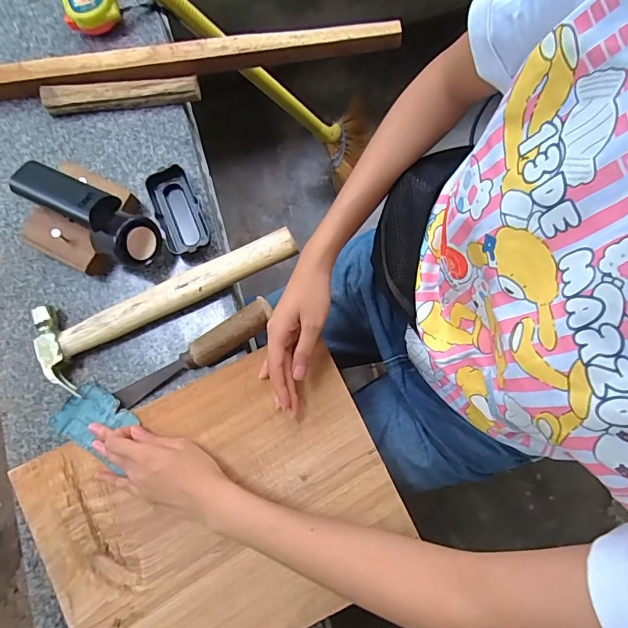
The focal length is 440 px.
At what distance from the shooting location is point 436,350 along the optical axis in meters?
0.432

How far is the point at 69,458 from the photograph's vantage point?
1.598 feet

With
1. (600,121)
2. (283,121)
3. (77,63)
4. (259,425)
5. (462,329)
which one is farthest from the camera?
(283,121)

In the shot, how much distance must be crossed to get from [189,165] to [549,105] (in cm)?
42.9

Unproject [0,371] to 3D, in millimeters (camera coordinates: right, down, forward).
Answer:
(-372, 68, 517)

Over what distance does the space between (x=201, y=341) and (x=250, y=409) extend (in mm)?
93

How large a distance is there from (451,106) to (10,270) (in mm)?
545

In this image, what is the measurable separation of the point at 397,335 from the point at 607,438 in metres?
0.331

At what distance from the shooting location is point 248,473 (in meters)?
0.474

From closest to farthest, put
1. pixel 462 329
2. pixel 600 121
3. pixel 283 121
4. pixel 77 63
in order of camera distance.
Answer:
pixel 600 121, pixel 462 329, pixel 77 63, pixel 283 121

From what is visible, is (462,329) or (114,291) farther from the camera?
(114,291)

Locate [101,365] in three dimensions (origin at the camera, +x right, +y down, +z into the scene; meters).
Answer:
(-0.252, 0.061, 0.515)

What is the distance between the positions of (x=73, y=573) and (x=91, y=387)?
7.67 inches

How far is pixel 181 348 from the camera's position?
0.516 m

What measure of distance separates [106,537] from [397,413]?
1.188 feet

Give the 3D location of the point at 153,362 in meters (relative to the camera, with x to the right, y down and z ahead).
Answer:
(-0.189, 0.058, 0.514)

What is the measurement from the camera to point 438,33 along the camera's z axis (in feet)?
4.194

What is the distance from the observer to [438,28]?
4.151 feet

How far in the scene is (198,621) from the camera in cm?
44.9

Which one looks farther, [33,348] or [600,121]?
[33,348]

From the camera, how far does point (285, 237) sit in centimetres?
50.4

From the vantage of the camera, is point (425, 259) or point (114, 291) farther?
point (114, 291)

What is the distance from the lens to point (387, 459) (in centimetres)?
54.3
